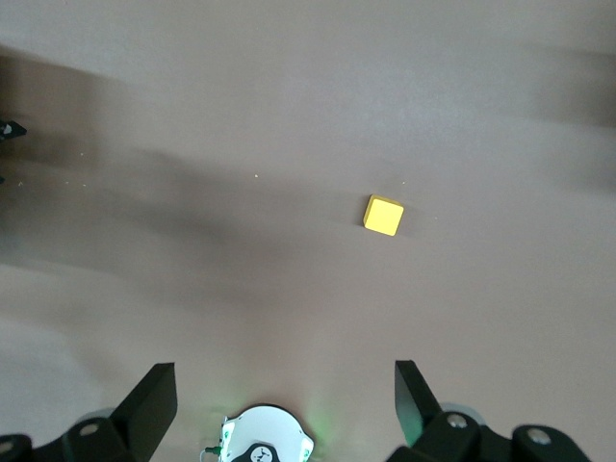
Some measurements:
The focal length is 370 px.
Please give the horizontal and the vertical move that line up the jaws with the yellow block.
right: 12.9 cm and up: 4.2 cm
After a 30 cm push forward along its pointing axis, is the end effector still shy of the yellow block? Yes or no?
yes
